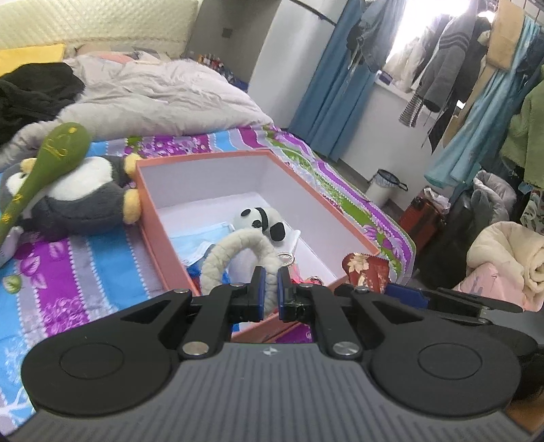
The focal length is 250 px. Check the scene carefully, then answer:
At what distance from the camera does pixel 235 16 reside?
1696 mm

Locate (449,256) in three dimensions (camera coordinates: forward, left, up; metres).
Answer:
(1.251, -1.085, -0.266)

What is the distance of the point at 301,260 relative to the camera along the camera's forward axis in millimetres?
506

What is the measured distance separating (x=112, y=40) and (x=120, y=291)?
5.940ft

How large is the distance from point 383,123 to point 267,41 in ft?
4.108

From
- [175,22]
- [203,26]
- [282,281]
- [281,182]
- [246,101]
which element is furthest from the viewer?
[203,26]

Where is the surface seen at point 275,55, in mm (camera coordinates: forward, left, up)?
(1787, -38, 1284)

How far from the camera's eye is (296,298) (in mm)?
105

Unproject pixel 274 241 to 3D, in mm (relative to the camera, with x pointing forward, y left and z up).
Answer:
(520, -7, -59)

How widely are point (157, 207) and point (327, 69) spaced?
2286 mm

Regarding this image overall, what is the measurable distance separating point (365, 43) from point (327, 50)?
1076mm

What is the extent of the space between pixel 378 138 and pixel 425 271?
1.306 m

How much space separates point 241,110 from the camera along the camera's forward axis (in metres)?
0.984

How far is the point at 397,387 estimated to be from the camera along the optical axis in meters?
0.041

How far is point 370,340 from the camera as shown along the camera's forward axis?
0.071m

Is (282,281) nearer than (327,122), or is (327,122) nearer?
(282,281)

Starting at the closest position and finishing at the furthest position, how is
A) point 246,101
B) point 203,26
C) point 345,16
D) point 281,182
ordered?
point 281,182
point 246,101
point 203,26
point 345,16

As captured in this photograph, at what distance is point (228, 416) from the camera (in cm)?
3.7

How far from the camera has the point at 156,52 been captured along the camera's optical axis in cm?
136.7

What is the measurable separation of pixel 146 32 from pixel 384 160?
229.3 centimetres

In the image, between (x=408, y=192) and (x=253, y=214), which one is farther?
(x=408, y=192)

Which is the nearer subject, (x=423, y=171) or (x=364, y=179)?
(x=423, y=171)

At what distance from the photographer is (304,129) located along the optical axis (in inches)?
99.35
